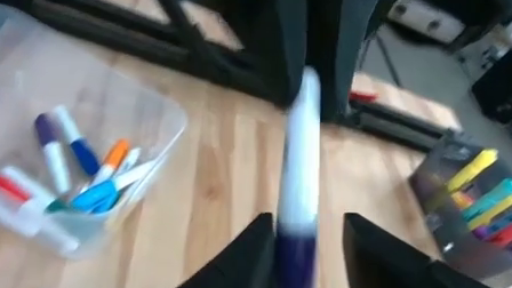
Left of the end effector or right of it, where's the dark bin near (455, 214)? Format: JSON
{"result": "right"}

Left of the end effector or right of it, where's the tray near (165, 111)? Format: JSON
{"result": "left"}

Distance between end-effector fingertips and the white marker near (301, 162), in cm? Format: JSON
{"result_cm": 2.3}

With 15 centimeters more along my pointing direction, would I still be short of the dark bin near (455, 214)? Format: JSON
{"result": true}

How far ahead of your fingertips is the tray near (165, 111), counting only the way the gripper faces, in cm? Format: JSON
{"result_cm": 33.1}

